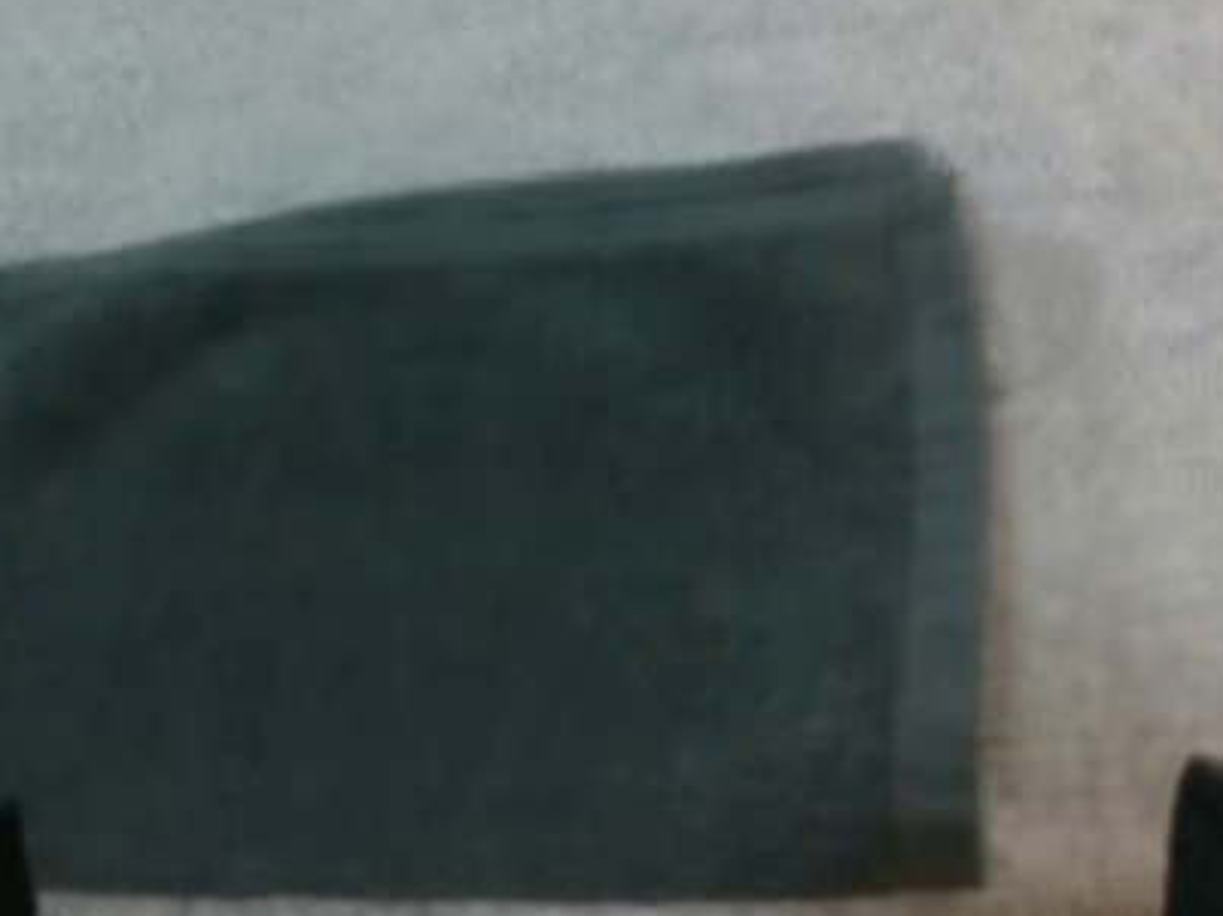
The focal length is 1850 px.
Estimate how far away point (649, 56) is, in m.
0.40
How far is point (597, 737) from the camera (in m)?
0.36
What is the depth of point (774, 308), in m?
0.37
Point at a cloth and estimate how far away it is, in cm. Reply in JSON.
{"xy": [500, 537], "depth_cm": 37.5}
